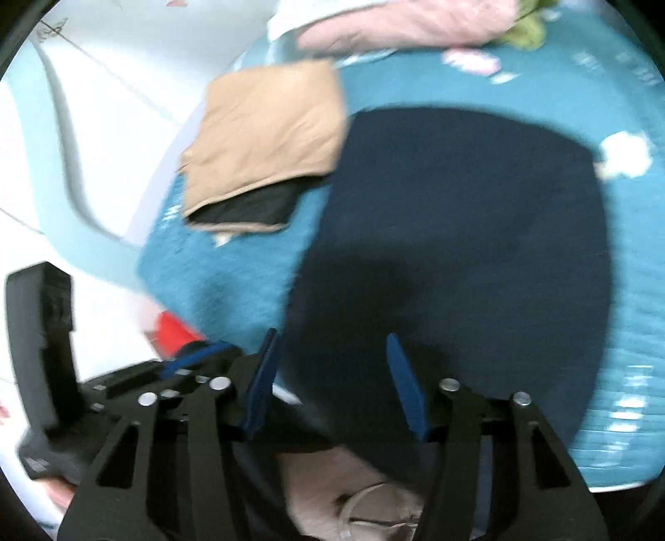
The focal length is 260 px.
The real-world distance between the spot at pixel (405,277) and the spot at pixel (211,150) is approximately 298 mm.
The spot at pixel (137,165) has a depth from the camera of 454 mm.
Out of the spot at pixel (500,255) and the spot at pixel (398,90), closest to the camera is the spot at pixel (500,255).
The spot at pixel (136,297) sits 526 mm from the camera.
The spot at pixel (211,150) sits 291 mm from the camera.
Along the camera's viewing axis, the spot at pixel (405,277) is 178 mm out.
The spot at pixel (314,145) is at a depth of 266 mm.
